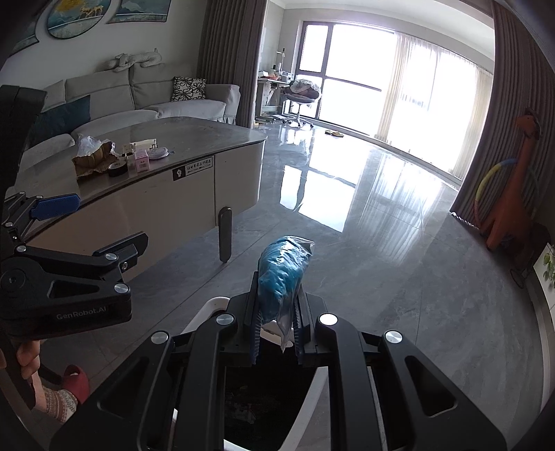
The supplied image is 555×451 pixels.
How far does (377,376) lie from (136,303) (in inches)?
27.65

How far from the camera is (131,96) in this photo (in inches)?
56.31

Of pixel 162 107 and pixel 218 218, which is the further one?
pixel 162 107

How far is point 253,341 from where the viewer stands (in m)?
0.07

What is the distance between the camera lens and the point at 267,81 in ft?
8.83

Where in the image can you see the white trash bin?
(205, 314)

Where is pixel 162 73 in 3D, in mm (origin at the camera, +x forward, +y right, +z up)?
(1594, -1234, 1673)

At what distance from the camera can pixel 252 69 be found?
72.61 inches

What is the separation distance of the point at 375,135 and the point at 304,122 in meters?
1.26

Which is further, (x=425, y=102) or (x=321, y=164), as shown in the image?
(x=425, y=102)

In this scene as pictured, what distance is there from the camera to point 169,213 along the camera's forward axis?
45.1 cm

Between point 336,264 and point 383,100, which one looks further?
point 383,100

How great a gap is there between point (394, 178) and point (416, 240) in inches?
42.41

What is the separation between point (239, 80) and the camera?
196.6 centimetres

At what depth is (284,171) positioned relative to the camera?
151.7 centimetres

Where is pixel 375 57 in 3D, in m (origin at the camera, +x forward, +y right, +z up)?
(2.415, 1.665, 2.862)

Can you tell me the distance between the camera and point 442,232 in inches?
44.77

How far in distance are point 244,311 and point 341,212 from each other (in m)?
1.13
